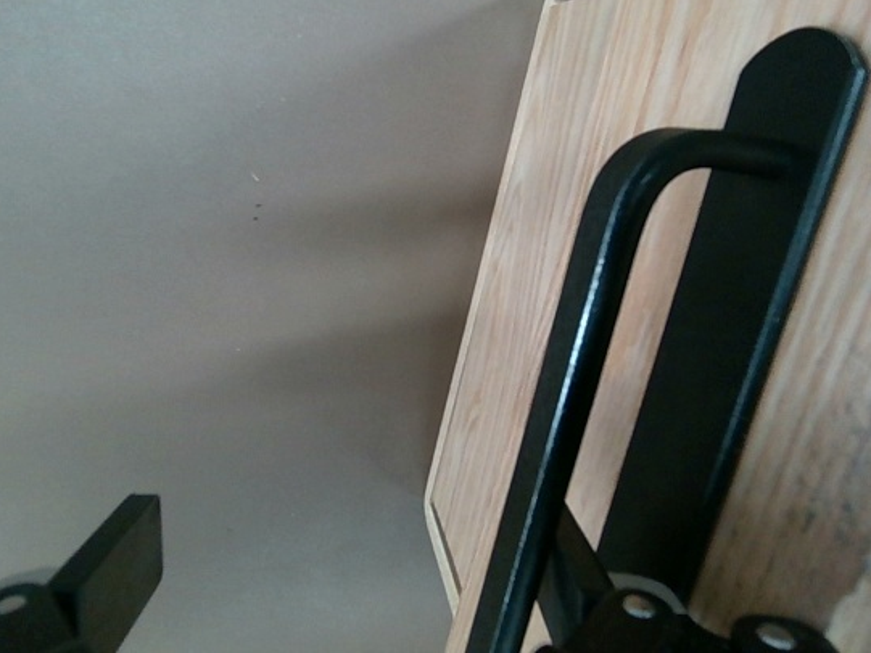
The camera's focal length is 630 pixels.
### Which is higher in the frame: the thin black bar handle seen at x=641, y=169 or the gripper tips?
the thin black bar handle seen at x=641, y=169

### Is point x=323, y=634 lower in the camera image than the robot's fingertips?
yes

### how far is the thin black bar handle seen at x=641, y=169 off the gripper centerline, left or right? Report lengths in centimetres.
5.6 right

